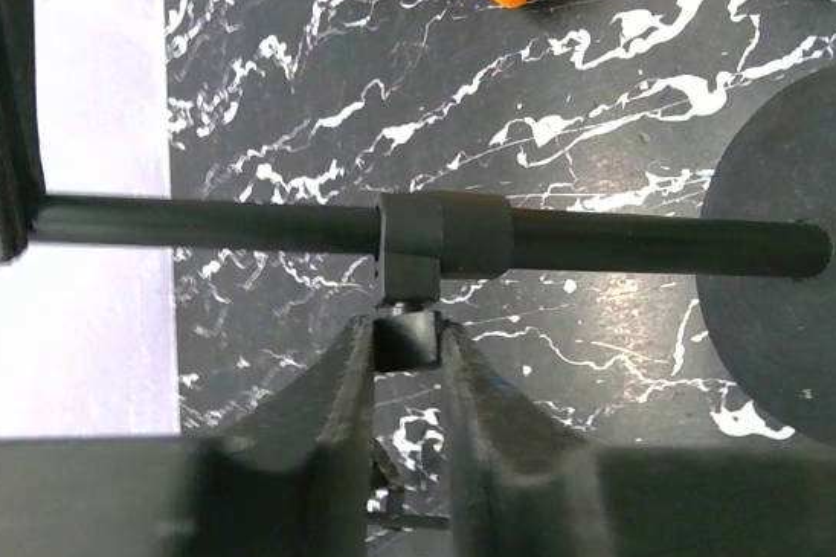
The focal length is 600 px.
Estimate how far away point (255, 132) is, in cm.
50.8
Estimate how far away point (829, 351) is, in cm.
16.7
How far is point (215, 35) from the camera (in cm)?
57.5
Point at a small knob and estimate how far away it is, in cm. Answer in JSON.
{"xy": [406, 324], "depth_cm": 13.7}
